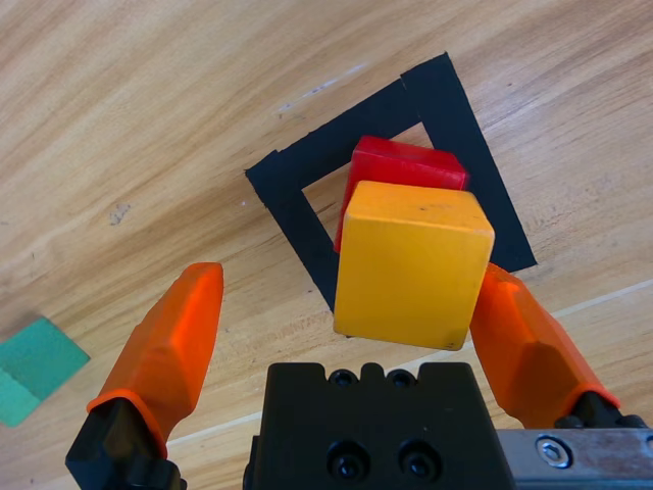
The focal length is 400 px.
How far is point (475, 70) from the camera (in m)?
0.246
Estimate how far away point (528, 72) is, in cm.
24.5
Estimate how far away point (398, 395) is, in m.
0.076
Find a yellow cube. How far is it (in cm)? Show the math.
Position in the image: (418, 244)
Endpoints: (341, 256), (484, 274)
Size in pixels = √((484 − 341)² + (274 − 256)²) = 144 px
Actual size ≈ 4.0 cm
Distance = focal length × actual size / size in pixels = 400 × 4.0 / 144 = 11.1 cm
